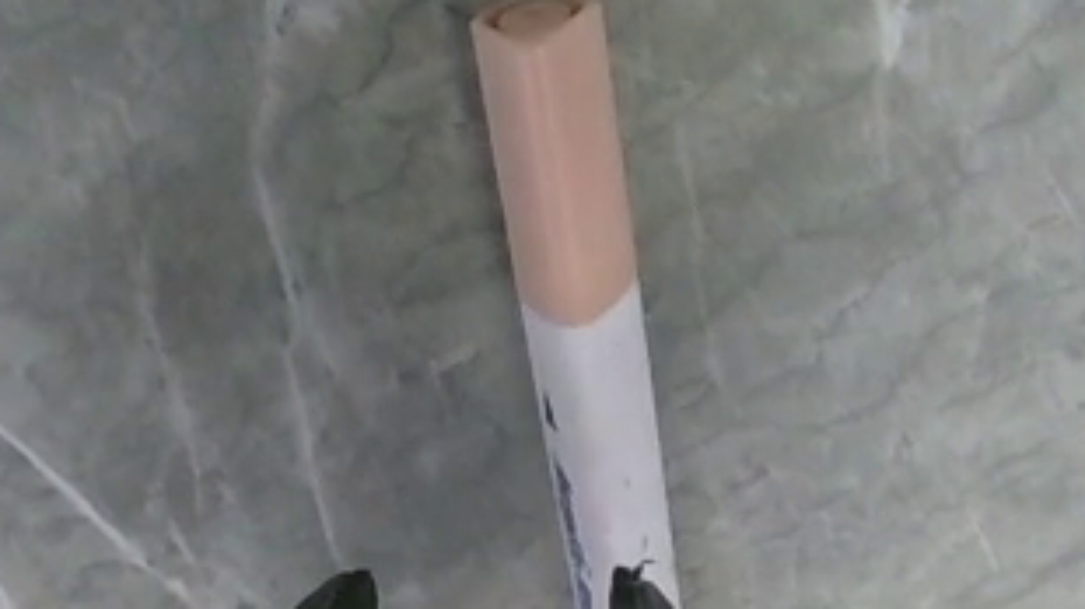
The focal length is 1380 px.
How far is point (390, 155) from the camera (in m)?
0.14
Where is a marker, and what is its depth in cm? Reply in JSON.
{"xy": [544, 47], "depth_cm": 12.4}
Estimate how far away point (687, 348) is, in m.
0.15
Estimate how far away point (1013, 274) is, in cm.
14.6
